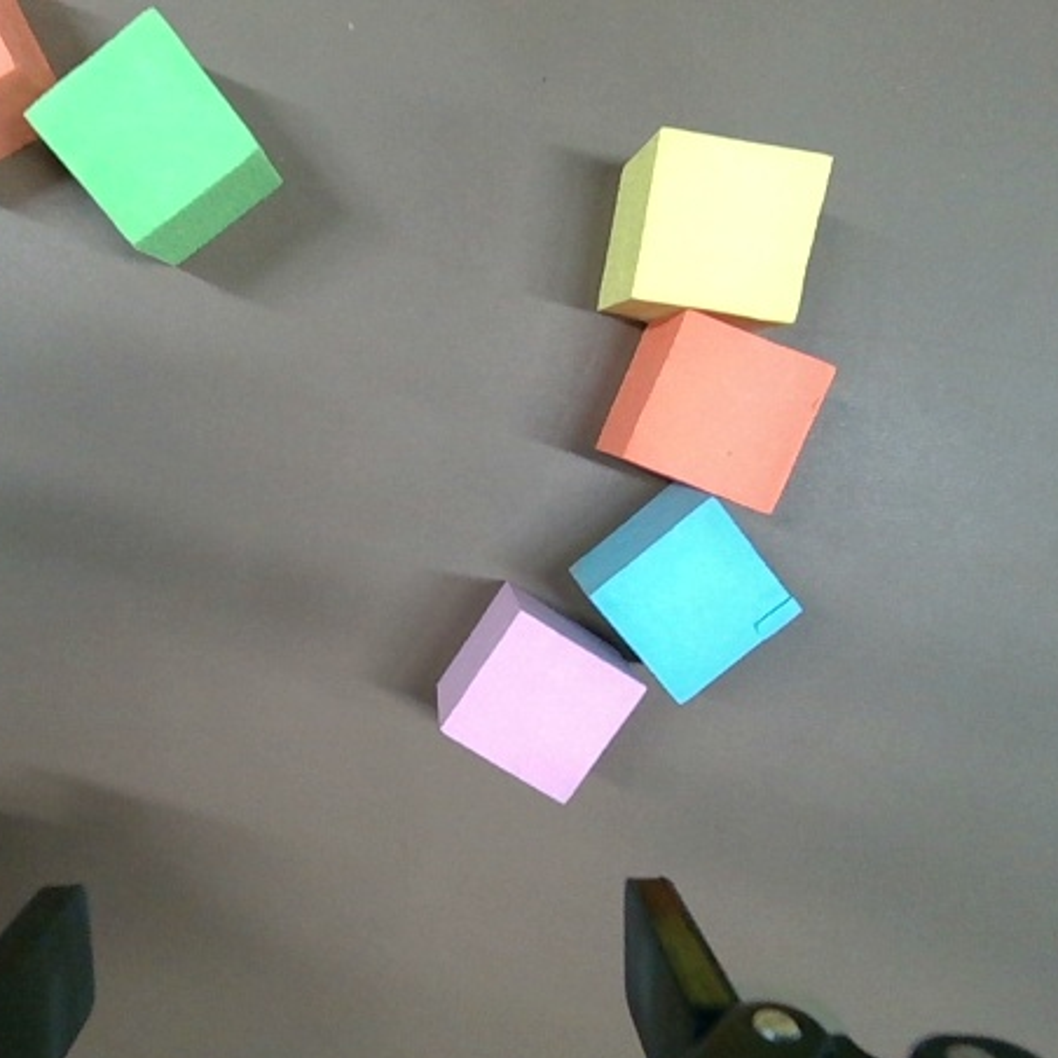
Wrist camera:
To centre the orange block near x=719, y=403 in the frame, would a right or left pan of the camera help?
right
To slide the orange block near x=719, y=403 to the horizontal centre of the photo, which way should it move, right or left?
left
